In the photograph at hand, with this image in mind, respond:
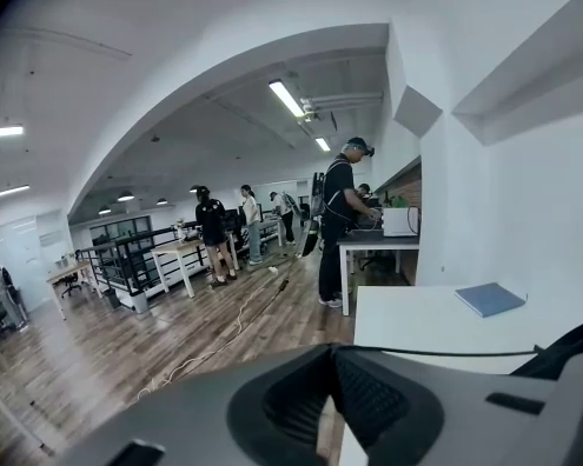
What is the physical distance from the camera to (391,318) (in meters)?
0.372

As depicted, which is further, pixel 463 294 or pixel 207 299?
pixel 207 299

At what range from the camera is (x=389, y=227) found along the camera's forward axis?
1314 millimetres

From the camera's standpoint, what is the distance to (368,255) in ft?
9.025

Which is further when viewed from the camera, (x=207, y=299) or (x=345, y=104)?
(x=345, y=104)

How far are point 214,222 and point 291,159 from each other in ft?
10.919

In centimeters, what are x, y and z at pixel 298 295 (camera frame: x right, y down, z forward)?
(6.9, 73.4, 198.2)

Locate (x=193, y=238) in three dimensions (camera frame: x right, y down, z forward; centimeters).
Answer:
(-151.6, 5.0, 266.8)

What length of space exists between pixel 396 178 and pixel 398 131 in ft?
2.463

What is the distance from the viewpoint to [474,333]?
23.1cm

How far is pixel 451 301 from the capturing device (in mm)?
365

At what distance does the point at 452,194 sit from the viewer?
0.556 meters

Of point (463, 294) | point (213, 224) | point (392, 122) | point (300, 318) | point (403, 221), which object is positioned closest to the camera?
point (463, 294)

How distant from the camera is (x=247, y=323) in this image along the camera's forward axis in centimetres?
156.1

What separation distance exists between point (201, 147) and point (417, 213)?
514.1 centimetres

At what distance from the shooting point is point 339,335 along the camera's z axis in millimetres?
1221

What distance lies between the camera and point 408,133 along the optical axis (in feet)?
4.321

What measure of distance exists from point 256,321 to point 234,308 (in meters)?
0.396

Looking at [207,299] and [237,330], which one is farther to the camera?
[207,299]

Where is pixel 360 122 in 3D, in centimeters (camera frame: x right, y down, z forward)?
(151.7, -265.7, 371.0)

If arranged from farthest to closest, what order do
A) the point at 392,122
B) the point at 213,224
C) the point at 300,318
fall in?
the point at 213,224, the point at 392,122, the point at 300,318

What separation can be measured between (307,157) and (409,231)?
4.167 m

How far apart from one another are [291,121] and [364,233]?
369.0 centimetres
